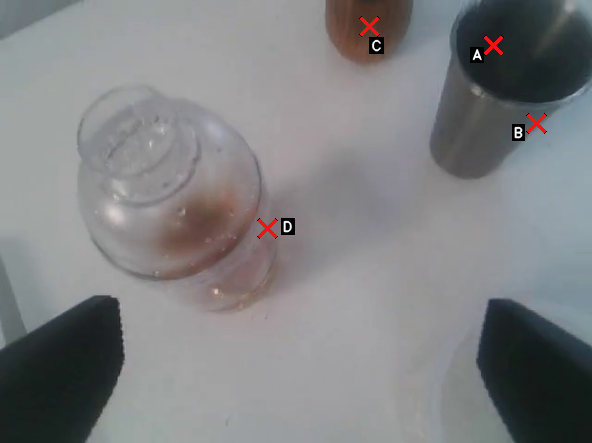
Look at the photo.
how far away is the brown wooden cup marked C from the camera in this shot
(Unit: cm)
37.8
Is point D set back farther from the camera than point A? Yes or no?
Yes
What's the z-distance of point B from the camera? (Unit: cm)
29.6
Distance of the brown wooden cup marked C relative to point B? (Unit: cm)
15.6
